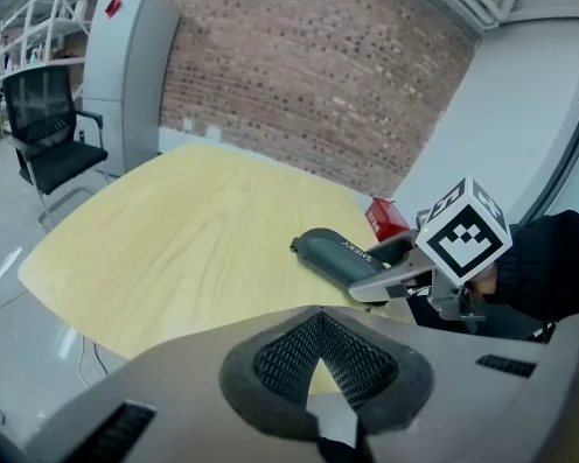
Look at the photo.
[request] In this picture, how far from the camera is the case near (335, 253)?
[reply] around 9.4 inches
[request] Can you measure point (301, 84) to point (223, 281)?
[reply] around 63.8 inches
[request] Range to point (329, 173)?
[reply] around 66.7 inches
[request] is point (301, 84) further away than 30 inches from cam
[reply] yes
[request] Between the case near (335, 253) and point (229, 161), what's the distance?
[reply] around 16.5 inches
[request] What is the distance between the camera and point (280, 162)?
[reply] around 65.8 inches
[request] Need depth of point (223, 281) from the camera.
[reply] around 8.6 inches
